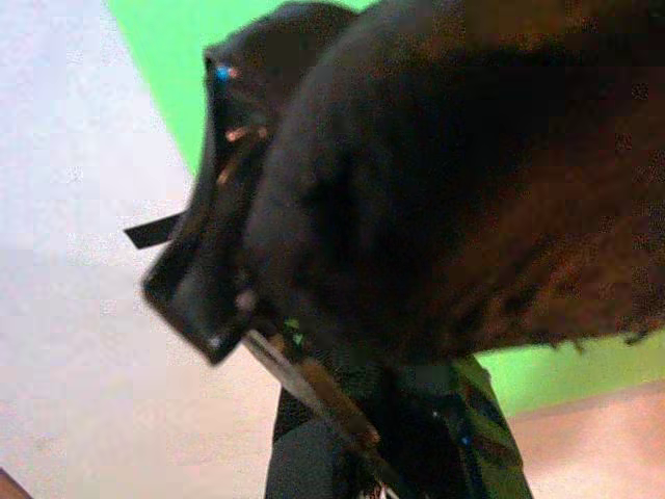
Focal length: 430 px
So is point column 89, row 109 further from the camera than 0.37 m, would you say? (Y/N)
N
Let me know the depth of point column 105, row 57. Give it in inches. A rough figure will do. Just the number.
10
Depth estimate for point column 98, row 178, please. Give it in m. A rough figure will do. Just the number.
0.28
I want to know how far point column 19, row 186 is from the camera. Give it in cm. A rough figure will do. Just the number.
28
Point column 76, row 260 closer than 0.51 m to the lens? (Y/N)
Y
